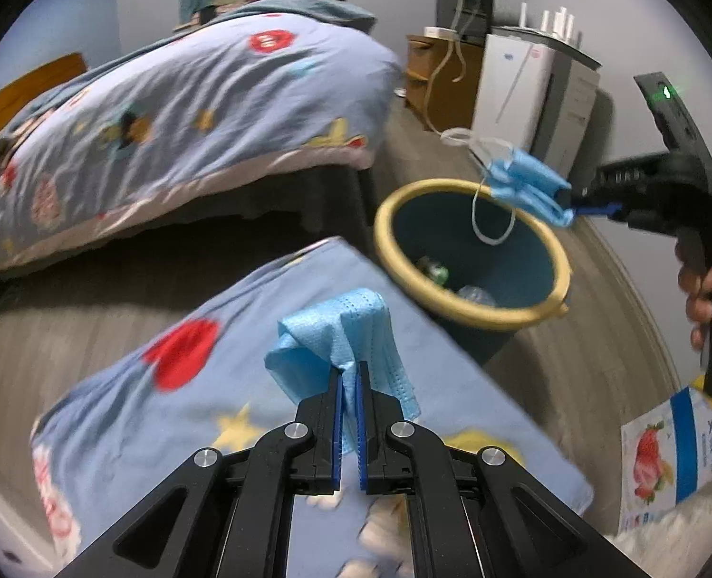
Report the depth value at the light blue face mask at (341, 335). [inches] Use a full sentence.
Along the camera's viewing axis, the light blue face mask at (341, 335) is 4.4 inches out.
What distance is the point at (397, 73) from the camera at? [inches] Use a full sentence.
In camera coordinates, the point at (397, 73) has a depth of 13.7 inches.
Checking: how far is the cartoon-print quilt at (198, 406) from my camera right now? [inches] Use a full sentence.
The cartoon-print quilt at (198, 406) lies at roughly 8.9 inches from the camera.
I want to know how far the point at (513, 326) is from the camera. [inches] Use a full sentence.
The point at (513, 326) lies at roughly 10.2 inches from the camera.
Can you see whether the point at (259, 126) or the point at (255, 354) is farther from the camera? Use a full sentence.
Comparing the point at (259, 126) with the point at (255, 354), the object at greater depth is the point at (259, 126).
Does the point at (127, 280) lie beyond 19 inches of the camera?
yes
